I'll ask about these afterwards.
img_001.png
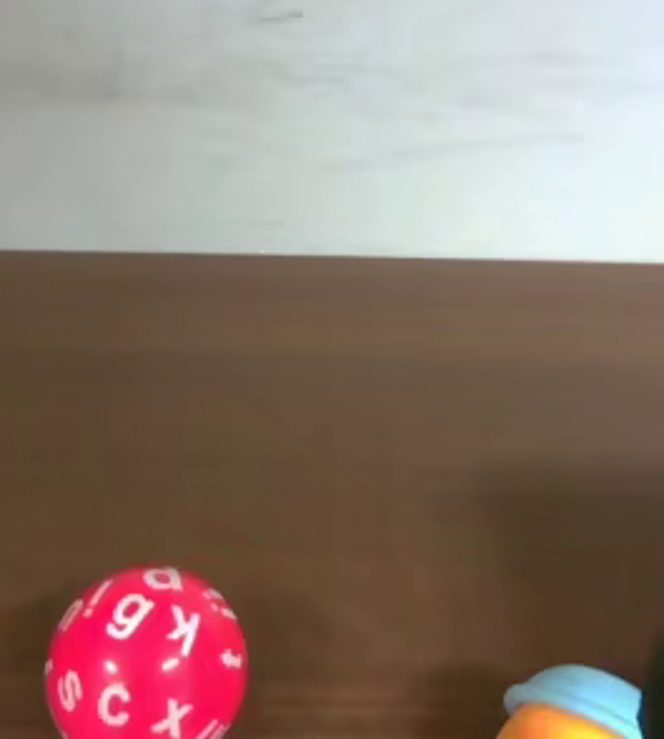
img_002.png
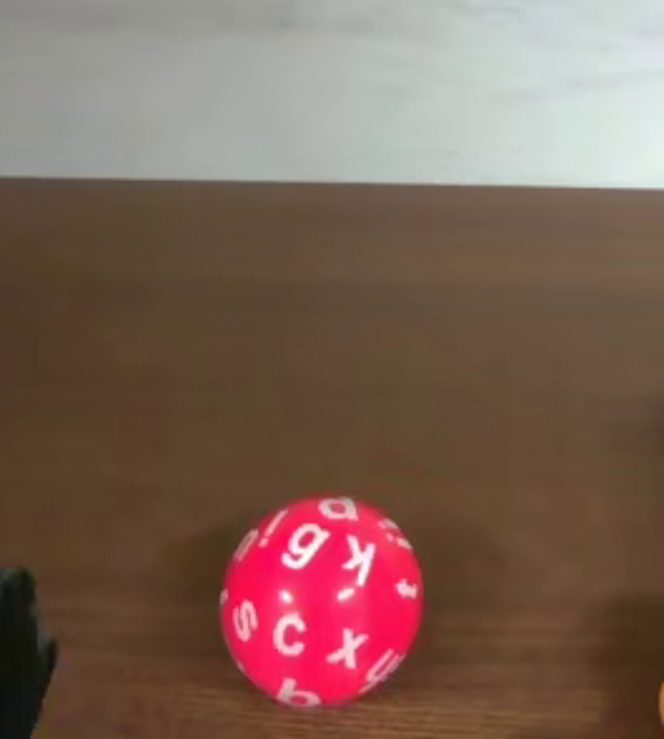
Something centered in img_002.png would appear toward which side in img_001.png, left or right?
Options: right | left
left
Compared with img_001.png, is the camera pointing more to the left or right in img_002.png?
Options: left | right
left
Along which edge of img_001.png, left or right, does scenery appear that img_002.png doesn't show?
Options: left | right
right
